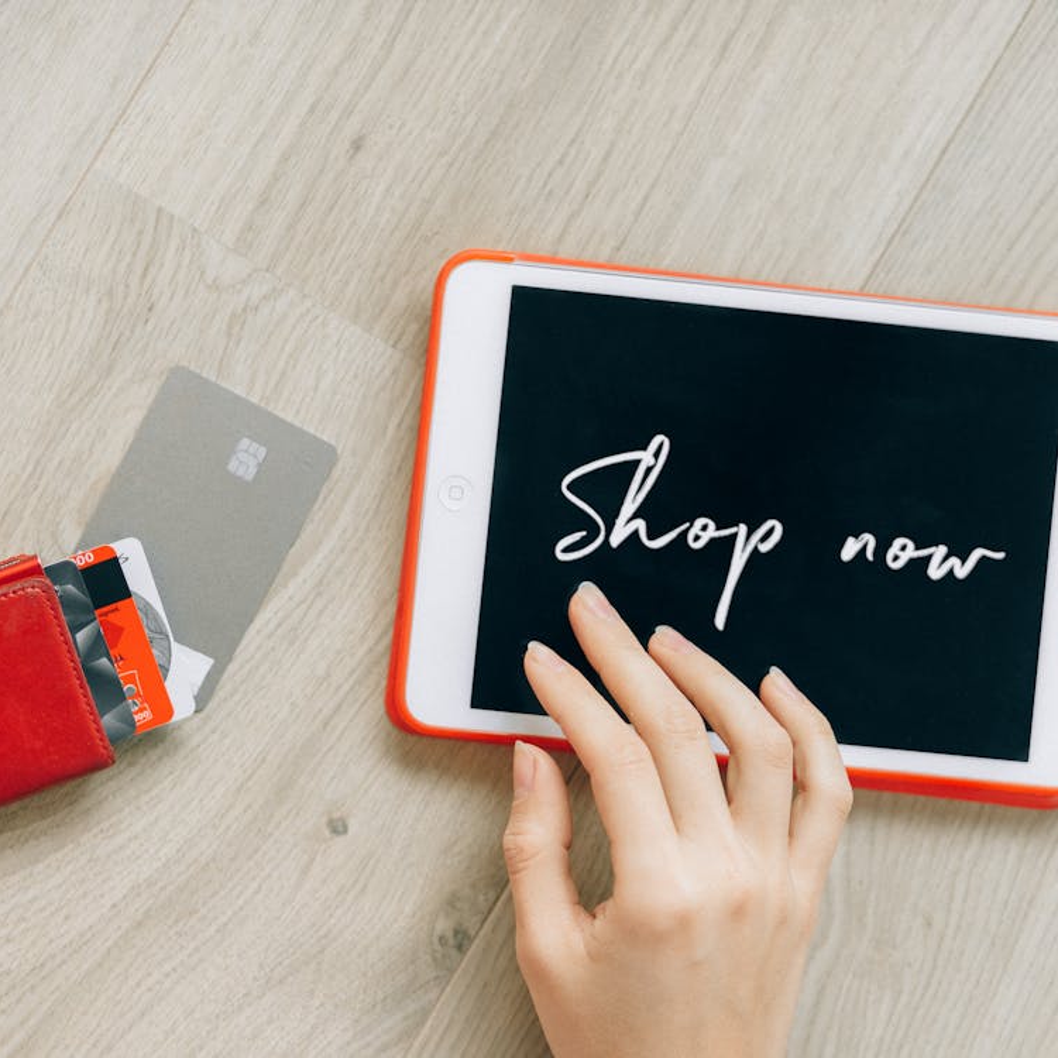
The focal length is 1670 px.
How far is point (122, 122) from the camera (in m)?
0.49
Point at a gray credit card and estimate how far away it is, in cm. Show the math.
Position in the image: (213, 508)
Edges: (201, 704), (219, 387)
Size in the image = sqrt((219 - 201)^2 + (704 - 387)^2) = 318 px
True size ≈ 9.3 cm
Depth = focal length * true size / size in the image = 1670 * 9.3 / 318 = 48.8 cm
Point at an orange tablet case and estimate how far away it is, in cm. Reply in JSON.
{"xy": [856, 776], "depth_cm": 48.6}
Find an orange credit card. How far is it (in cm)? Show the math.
Position in the image: (126, 636)
Edges: (95, 548), (158, 725)
Size in the image = sqrt((158 - 95)^2 + (725 - 548)^2) = 188 px
True size ≈ 5.4 cm
Depth = focal length * true size / size in the image = 1670 * 5.4 / 188 = 48.0 cm
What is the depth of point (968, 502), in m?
0.48
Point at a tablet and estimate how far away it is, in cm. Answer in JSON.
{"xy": [775, 511], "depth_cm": 48.2}
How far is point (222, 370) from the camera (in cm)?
48.7
